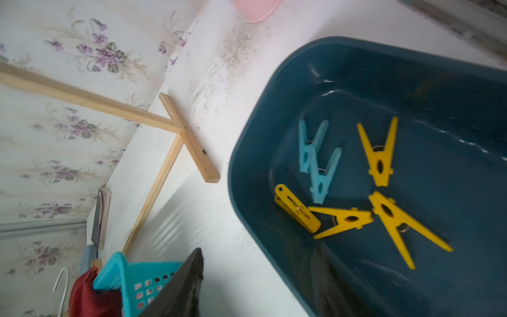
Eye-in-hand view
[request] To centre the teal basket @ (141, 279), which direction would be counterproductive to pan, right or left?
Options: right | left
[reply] right
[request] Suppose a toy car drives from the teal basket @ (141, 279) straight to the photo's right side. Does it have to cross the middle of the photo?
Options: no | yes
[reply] yes
